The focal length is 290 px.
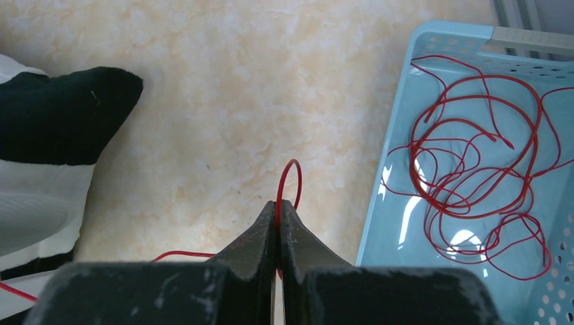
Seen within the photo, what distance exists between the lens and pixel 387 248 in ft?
1.160

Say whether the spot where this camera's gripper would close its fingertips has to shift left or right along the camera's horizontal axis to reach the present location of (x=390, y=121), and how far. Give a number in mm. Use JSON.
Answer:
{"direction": "right", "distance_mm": 100}

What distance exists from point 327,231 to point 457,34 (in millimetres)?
251

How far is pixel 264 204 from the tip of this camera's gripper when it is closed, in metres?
0.243

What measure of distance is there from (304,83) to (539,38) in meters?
0.228

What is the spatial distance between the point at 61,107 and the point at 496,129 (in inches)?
18.88

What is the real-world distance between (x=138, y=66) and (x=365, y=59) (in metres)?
0.315

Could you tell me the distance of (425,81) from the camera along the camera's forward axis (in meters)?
0.336

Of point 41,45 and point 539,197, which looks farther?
point 41,45

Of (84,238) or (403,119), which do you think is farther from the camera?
(84,238)

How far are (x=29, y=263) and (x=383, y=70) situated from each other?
0.510 m

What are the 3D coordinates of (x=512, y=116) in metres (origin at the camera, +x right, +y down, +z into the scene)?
(0.247, -0.052, 0.317)

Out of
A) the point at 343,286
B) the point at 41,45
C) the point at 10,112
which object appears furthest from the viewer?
the point at 41,45

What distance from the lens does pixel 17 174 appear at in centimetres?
31.6

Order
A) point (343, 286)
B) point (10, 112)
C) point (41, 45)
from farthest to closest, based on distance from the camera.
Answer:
point (41, 45) → point (10, 112) → point (343, 286)

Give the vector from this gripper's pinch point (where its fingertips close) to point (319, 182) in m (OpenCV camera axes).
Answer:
(0.044, 0.002, 0.223)

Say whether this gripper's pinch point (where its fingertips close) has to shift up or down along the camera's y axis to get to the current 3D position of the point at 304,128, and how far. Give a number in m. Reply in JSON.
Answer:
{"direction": "up", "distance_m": 0.065}

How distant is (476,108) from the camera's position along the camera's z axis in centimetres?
32.6

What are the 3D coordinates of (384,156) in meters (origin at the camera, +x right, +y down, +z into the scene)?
(0.090, -0.008, 0.273)

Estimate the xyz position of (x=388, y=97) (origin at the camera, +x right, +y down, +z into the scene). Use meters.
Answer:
(0.121, -0.081, 0.349)

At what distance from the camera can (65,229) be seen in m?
0.383

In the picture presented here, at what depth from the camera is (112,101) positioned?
347mm

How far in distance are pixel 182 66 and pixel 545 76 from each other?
420 mm

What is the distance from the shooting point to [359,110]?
35.7 cm

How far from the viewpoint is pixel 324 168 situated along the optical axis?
370 mm

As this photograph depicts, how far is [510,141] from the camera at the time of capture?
1.049ft
